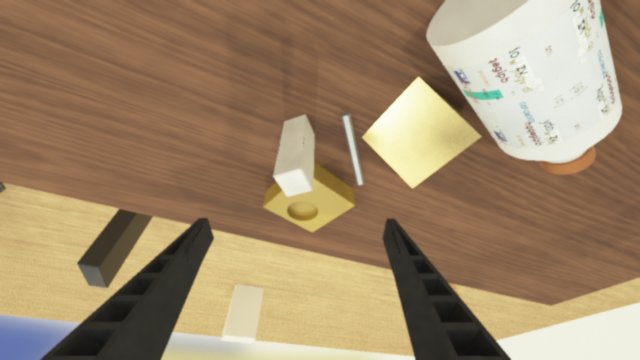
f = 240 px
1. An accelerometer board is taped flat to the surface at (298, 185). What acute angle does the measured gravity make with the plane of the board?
90 deg
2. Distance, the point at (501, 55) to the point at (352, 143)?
11.0 cm
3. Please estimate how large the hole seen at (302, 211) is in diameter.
3.1 cm
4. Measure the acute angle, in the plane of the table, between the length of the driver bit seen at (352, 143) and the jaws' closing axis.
74 deg
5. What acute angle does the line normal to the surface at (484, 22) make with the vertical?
90 deg
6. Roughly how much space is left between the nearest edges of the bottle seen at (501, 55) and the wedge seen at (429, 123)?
0.5 cm
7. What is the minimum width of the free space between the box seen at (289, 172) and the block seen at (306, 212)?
1.8 cm
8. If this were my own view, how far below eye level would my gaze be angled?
46 deg
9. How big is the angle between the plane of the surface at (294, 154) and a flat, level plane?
90 deg
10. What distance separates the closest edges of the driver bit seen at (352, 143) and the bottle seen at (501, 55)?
6.7 cm
